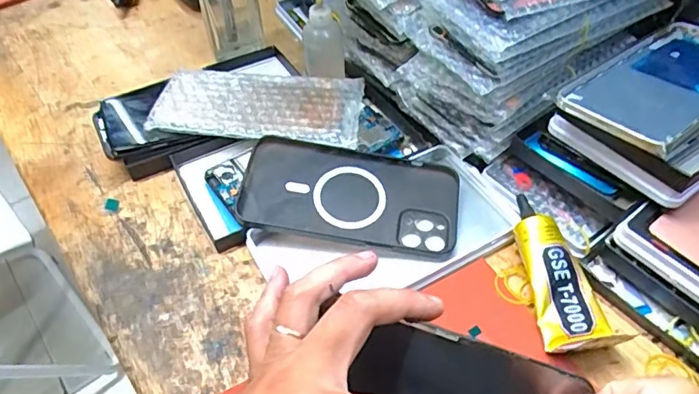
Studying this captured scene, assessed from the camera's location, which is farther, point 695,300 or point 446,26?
point 446,26

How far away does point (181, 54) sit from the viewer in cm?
54.4

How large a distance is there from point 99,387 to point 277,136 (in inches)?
32.59

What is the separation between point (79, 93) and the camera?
1.650ft

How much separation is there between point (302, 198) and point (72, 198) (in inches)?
7.27

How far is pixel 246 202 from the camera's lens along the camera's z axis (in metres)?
0.392

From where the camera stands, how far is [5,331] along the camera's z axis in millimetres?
1120

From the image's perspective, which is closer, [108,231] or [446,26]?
[446,26]

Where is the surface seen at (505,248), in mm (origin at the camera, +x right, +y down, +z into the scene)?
(112, 37, 379)

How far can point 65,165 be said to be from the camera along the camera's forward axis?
1.442 ft

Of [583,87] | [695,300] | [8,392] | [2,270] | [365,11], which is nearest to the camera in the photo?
[695,300]

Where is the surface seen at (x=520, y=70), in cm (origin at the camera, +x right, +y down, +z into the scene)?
(11.5, -8.4, 35.2)

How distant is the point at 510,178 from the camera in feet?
1.325

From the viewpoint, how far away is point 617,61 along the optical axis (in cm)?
37.0

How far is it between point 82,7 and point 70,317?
2.605 ft

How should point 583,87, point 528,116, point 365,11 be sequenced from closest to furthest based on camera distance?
point 583,87 < point 528,116 < point 365,11

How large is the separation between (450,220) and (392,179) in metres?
0.054

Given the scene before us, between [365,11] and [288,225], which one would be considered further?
[365,11]

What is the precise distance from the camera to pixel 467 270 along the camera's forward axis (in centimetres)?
37.1

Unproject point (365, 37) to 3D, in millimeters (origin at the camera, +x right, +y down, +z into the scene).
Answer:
(13, -135, 445)

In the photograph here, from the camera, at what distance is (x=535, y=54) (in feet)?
1.148

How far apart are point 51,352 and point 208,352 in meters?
0.928

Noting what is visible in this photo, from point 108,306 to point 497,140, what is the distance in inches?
11.77
